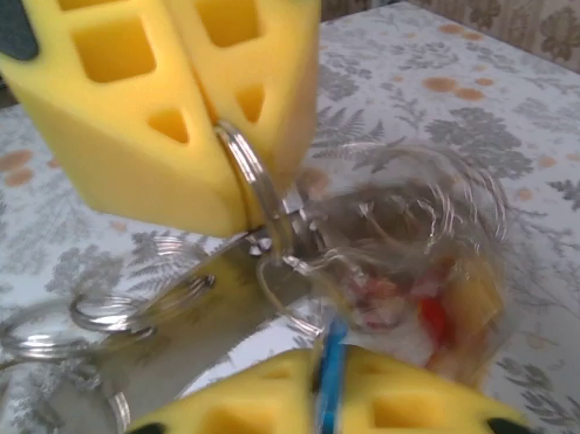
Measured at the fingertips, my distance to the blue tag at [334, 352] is 12 mm.
